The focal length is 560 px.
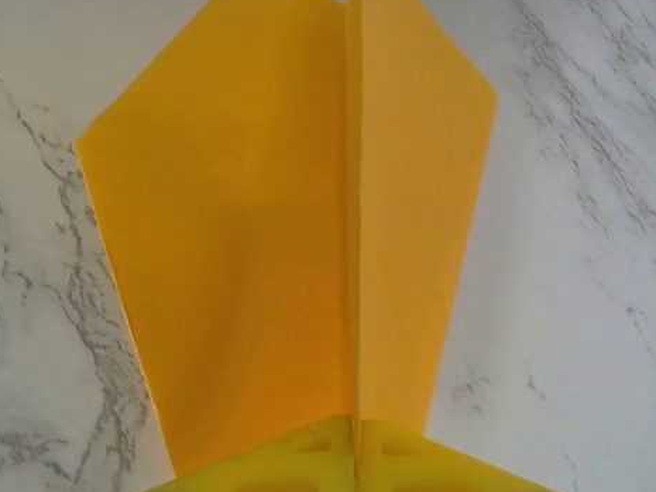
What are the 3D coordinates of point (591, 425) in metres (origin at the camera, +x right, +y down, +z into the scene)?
(0.069, 0.047, 0.143)

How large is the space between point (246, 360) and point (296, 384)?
0.039 ft

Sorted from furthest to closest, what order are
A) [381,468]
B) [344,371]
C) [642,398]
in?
1. [642,398]
2. [344,371]
3. [381,468]

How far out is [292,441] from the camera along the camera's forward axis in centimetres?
8.1

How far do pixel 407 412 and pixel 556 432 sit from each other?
43mm

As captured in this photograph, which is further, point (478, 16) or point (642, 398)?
point (478, 16)

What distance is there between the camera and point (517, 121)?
0.629ft

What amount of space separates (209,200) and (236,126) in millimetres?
25

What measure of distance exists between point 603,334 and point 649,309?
26 millimetres

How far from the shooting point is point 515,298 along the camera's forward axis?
15.4 cm

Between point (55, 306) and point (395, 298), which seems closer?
point (55, 306)

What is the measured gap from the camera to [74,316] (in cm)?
11.1

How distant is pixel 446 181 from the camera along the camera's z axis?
6.41 inches

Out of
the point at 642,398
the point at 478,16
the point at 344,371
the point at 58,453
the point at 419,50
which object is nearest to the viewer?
the point at 58,453

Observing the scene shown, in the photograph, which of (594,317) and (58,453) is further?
(594,317)

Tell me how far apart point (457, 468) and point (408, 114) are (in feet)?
0.395

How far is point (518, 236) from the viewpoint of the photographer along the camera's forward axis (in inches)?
6.53

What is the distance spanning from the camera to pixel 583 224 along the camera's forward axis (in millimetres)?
179

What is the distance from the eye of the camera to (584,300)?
0.535 feet

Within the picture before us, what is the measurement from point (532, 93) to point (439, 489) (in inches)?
6.75

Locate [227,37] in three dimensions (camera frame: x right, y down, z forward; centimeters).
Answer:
(-2.9, -6.0, 15.9)

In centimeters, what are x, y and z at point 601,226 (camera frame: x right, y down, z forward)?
(9.2, -0.7, 18.2)

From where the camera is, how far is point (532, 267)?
16.2 cm
